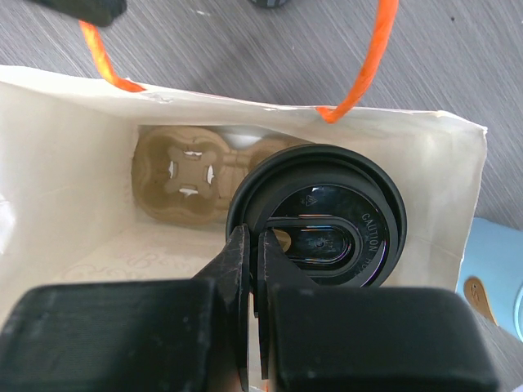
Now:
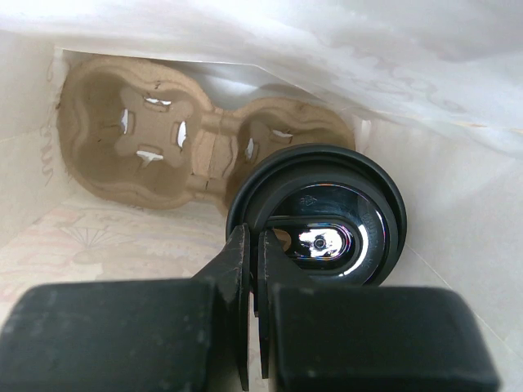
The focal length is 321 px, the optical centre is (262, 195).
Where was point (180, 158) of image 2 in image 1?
[209, 191]
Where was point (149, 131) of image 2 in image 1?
[189, 171]
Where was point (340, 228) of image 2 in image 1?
moved
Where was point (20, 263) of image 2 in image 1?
[122, 242]
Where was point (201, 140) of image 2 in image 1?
[224, 172]
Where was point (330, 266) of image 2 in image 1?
moved
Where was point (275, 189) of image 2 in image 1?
moved
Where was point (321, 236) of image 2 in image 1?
moved
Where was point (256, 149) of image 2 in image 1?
hidden
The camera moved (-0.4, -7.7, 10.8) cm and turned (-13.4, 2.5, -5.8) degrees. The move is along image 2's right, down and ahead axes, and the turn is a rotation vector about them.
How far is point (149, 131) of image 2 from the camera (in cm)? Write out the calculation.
Same point in image 1: (189, 171)
Lens distortion: small
With the camera's turn undone = (189, 171) rotated by (13.4, -2.5, 5.8) degrees = (177, 83)
Shift in y = 83 - 131 = -48 px
Pixels from centre = 83 - 195 = -112 px
Depth = (focal length * move down - pixels from centre * move ahead) / shift = (321 * (-7.7) - (-112) * 10.8) / (-48) = (-2471.7 - (-1209.6)) / (-48) = -1262.1 / (-48) = 26.3 cm
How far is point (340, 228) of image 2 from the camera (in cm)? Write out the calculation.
Same point in image 1: it moved, so can't triangulate
Depth by eye: about 14.7 cm
